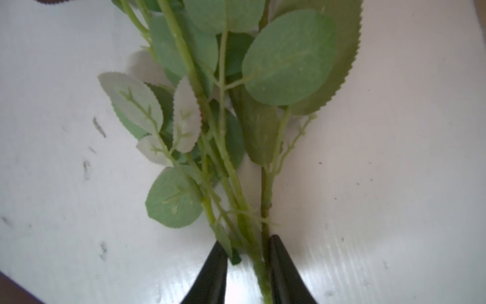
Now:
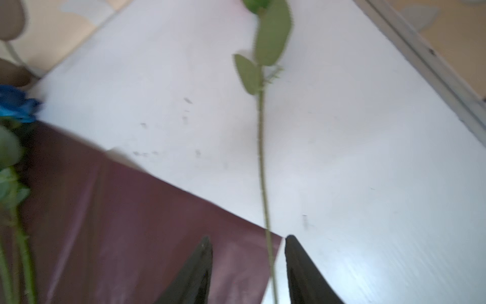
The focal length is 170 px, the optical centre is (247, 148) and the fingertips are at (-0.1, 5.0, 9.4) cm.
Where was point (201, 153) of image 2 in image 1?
[111, 250]
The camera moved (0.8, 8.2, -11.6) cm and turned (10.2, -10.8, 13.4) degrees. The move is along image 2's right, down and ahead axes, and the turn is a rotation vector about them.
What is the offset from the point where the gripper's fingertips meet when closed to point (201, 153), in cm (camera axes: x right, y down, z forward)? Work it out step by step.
Same point in image 1: (111, 250)
Lens distortion: small
With the camera's turn undone = (111, 250) rotated by (-10.2, 10.8, -13.4) degrees = (172, 308)
Shift in y = 308 - 153 = 155 px
Pixels from centre = 308 - 148 = 160 px
Depth = (focal length · move down - pixels from centre · move ahead) / shift = (170 · 8.2 - 160 · (-11.6)) / 155 = (1394 - (-1856)) / 155 = 3250 / 155 = 21.0 cm
Right of the camera = (x - centre x) · depth / focal length = (201 - 247) · 21.0 / 170 = -5.7 cm
Down from the camera = (y - centre y) · depth / focal length = (153 - 148) · 21.0 / 170 = 0.6 cm
From the fingertips = (right, down, depth) - fingertips = (-5.7, 0.6, 21.0) - (-0.1, 5.0, 9.4) = (-5.6, -4.4, 11.6) cm
Between the fingers? no
